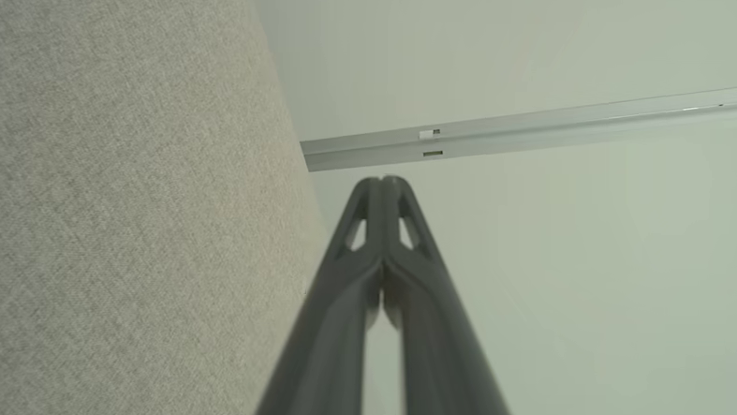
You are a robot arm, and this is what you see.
1. how far is it the surface at (88, 313) to the surface at (207, 398)
Tell me briefly.
10.1cm
2. Is the surface at (368, 55) nearer than 30cm to the camera or not? (yes/no)
no
3. Please report the distance between the lens and the surface at (348, 49). Answer in a sentence.
It's about 68.7cm away.
4. For this photo, is the surface at (722, 254) or the surface at (184, 133) closer to the camera? Tell me briefly.
Should be the surface at (184, 133).
5. Between the surface at (207, 398) and the surface at (721, 0), which is nearer the lens? Answer in a sentence.
I'd say the surface at (207, 398).
6. Not the pixel distance, the real one: how far is the surface at (184, 133) from the surface at (348, 49)? Tell me briefly.
Roughly 48.8cm in a straight line.
7. Where along the depth axis is the surface at (88, 313), counting from the camera? Tell me briefly.
18.5cm or so.
